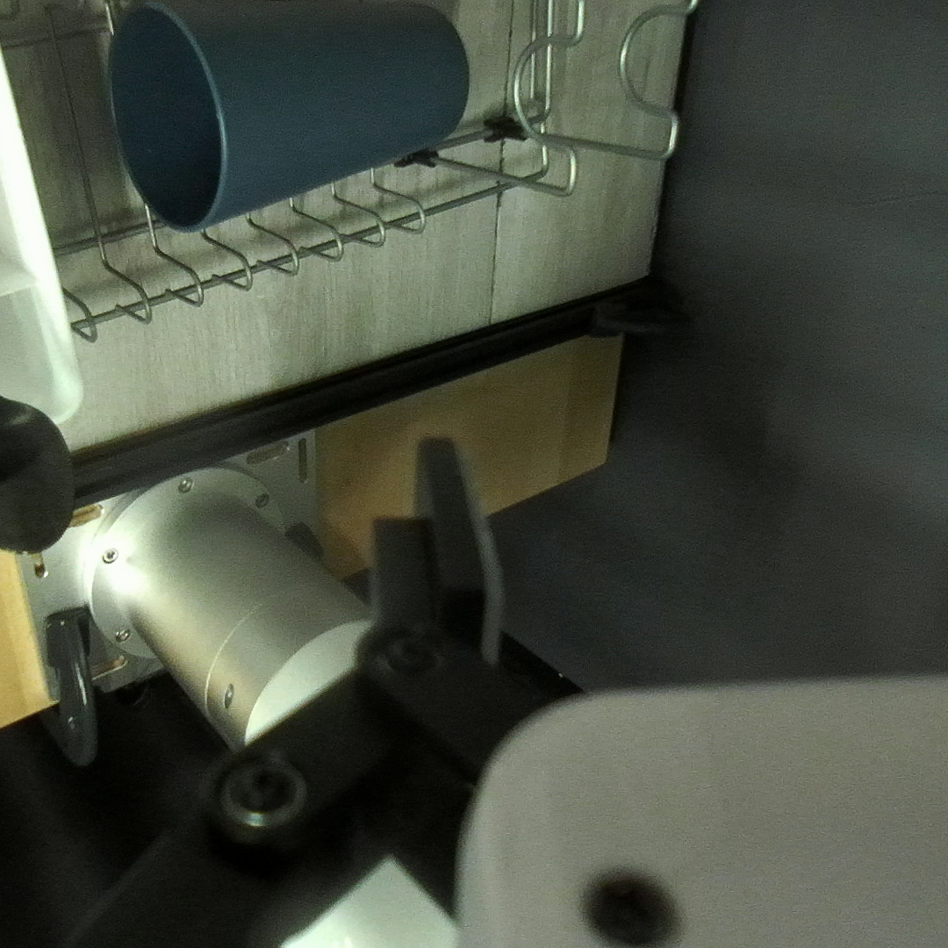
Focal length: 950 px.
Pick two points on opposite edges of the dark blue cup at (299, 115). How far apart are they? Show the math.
Real span ≈ 15.7 cm
Endpoints: (113, 115), (461, 115)
Span in pixels = 461 − 113 = 348 px
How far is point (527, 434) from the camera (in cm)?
70.2
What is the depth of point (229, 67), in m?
0.359
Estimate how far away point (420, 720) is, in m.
0.101
